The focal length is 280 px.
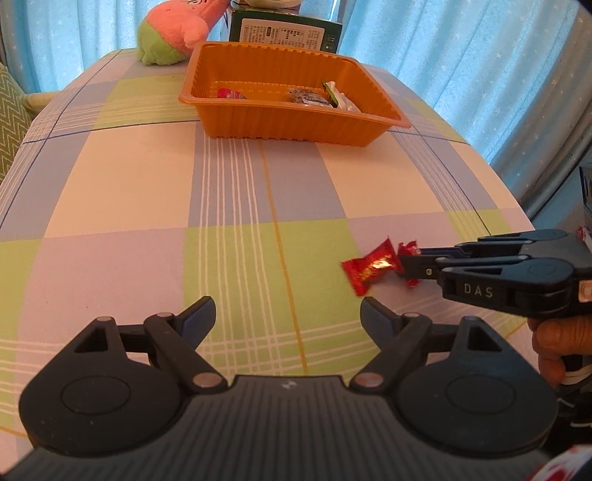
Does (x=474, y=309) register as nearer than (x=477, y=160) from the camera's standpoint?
Yes

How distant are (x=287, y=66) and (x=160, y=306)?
39.8 cm

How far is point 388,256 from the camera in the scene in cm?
22.5

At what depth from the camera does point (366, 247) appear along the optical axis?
0.25m

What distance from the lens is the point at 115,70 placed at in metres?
0.40

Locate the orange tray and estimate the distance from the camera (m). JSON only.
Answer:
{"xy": [285, 127], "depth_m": 0.299}

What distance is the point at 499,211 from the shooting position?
344 mm

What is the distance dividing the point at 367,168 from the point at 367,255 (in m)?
0.13

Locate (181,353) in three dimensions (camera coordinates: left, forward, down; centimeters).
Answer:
(3.1, 7.0, 3.4)

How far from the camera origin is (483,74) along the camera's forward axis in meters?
0.66

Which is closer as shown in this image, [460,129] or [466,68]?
[466,68]

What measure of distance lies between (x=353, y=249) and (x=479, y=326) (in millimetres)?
167

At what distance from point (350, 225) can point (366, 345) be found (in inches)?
4.55

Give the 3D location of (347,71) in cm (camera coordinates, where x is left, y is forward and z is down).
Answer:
(-9.9, 40.4, -27.5)

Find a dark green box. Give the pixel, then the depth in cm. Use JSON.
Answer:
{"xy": [282, 31], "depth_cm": 38.9}

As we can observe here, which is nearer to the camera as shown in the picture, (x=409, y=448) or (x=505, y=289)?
(x=409, y=448)

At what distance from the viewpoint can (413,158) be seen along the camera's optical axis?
1.209 ft

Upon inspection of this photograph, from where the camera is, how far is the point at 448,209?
1.022 ft

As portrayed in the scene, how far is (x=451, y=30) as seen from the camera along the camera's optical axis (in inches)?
22.12
